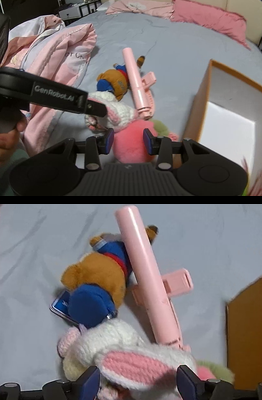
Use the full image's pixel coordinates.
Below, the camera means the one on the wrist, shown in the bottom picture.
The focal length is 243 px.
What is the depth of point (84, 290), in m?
0.209
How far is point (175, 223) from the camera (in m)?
0.399
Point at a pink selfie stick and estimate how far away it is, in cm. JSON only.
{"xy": [148, 280], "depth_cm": 25.1}
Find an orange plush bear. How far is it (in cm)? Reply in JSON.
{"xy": [97, 280], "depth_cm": 21.9}
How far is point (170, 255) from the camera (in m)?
0.356
